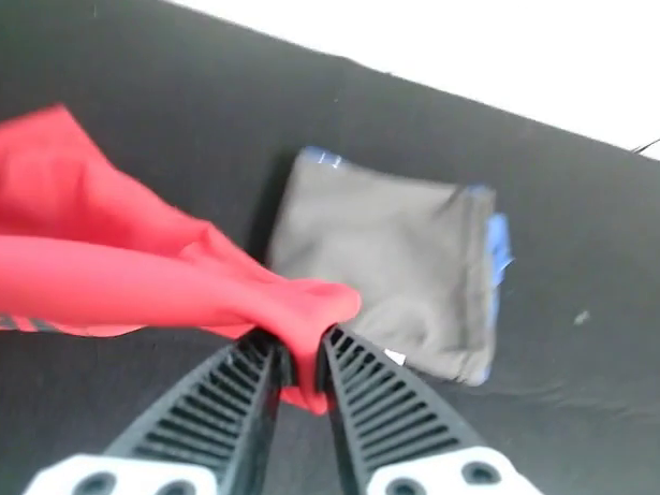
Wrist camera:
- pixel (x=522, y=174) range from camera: 0.490 m
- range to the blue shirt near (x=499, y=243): 0.428 m
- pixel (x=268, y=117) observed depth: 0.428 m
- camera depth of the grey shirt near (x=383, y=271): 0.371 m
